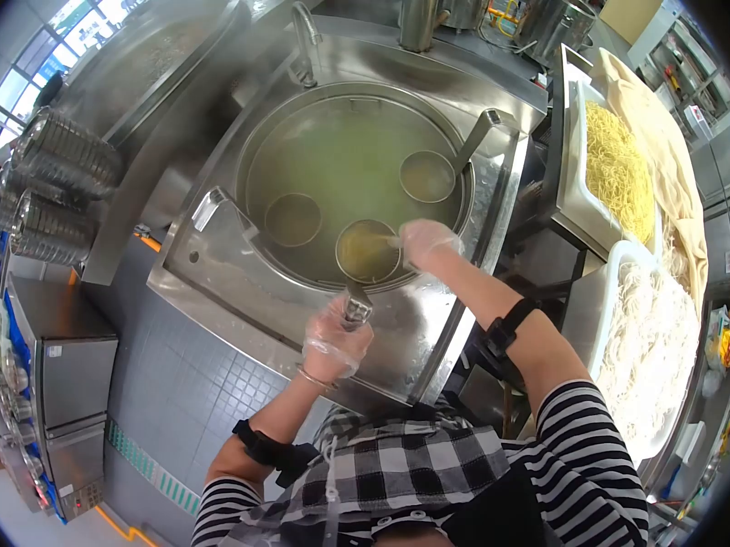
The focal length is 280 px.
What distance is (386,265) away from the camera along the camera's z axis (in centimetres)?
58.9

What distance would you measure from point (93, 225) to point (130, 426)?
4.180 ft

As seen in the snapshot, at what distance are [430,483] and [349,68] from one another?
89.8 centimetres

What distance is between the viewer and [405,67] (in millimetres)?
556

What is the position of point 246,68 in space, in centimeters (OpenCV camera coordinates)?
(-38.3, -69.1, 69.0)

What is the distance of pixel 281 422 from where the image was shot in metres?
0.287

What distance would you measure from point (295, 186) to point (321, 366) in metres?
0.457

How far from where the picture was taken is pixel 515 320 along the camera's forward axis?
11.38 inches

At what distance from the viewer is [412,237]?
0.421 meters

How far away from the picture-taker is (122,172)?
486 millimetres

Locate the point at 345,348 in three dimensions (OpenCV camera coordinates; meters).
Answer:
(-0.022, 0.085, 0.311)

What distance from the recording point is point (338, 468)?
0.709 ft

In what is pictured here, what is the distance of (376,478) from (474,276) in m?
0.261

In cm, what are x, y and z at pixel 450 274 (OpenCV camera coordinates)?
(11.6, 0.2, 36.6)

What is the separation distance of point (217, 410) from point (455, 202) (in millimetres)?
1376

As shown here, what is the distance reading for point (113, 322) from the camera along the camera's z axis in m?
1.080

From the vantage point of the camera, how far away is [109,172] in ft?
1.434
